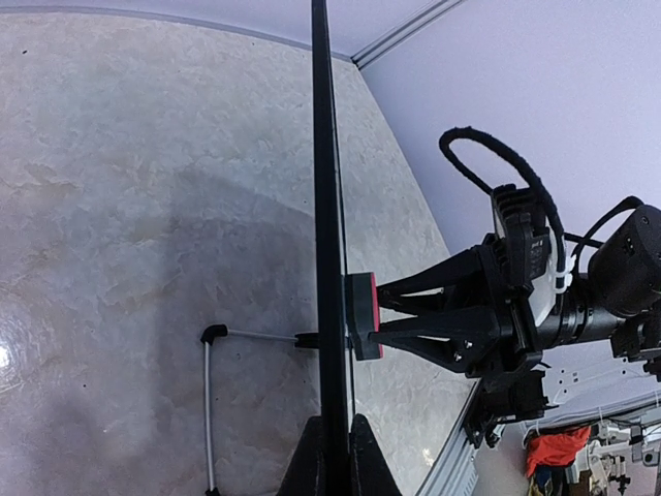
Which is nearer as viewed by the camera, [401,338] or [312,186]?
[401,338]

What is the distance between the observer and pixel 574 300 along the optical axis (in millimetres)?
217

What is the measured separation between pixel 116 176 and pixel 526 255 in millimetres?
311

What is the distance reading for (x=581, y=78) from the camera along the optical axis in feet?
1.770

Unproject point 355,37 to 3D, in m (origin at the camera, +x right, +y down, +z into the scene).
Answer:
(0.052, -0.455, 0.697)

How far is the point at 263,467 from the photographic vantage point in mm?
281

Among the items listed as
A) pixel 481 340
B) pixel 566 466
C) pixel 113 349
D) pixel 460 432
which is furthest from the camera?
pixel 566 466

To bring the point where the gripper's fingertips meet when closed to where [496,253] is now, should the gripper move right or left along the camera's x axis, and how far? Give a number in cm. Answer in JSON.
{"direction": "right", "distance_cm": 10.7}

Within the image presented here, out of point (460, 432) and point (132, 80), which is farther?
point (460, 432)

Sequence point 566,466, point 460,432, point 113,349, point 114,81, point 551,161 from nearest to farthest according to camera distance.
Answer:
point 113,349, point 114,81, point 460,432, point 551,161, point 566,466

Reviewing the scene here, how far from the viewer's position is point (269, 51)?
51.1 cm

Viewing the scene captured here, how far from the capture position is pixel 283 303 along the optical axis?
1.214 ft

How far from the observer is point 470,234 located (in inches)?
30.18

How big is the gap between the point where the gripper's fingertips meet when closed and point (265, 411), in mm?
242

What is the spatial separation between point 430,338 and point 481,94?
2.068 ft

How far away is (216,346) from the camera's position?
29.7 centimetres

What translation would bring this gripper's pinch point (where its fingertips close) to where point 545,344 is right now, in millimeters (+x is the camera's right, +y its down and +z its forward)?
(151, 17, 128)

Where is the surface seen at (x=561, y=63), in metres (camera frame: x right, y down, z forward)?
(0.453, -0.365, 0.556)

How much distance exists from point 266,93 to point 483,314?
41.2 centimetres

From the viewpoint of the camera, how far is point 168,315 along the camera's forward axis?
27.4cm

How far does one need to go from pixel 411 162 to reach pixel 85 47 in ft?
2.256

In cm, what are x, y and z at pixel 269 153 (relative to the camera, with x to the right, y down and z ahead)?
(-7.6, -11.6, 43.3)

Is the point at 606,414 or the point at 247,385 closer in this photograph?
the point at 247,385

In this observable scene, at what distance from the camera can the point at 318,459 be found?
0.071 meters

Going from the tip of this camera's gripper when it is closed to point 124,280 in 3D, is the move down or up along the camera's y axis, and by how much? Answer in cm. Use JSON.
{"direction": "up", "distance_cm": 2.6}

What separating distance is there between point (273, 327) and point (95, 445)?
20.1 cm

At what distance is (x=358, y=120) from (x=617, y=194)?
21.00 inches
